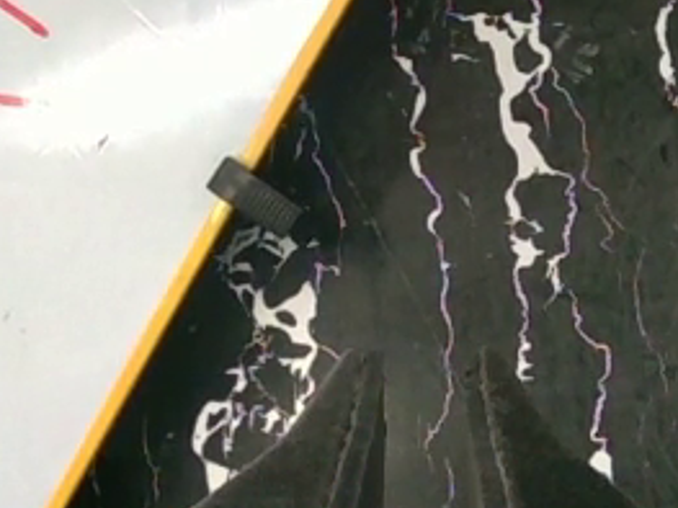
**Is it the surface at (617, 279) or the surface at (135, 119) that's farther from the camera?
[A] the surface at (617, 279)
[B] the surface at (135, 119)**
B

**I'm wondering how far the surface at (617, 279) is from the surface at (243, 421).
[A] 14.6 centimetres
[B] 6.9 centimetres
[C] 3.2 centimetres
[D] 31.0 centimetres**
A

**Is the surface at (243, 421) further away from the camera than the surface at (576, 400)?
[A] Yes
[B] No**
A

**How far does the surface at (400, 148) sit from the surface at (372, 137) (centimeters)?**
1.3 centimetres

